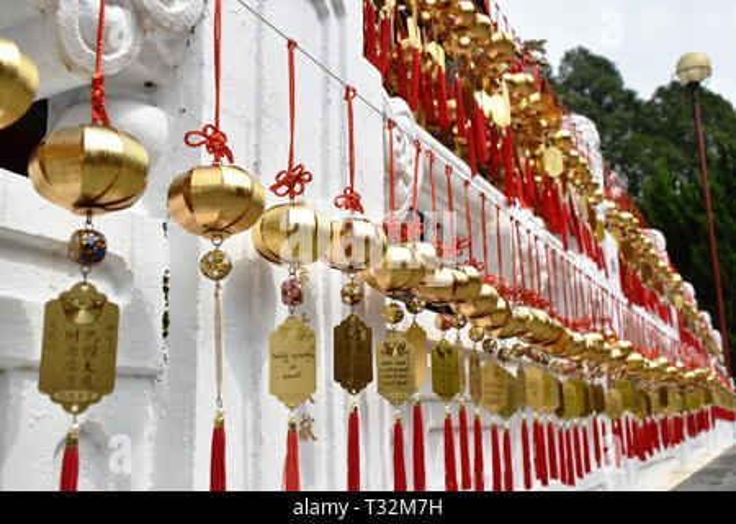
the golden bell at (89, 169), width
(Unit: inches)

Roughly 3.1 inches.

How far does the metal tag at (79, 347) extend at its longest, in inches?

Roughly 3.3 inches.

Estimate the metal tag at (79, 347)'s real width, not how big it looks in the image. (Unit: inches)

Roughly 1.9 inches.

I'd like the distance from the camera to the golden bell at (89, 169). (Unit: inches)

Roughly 28.2 inches.

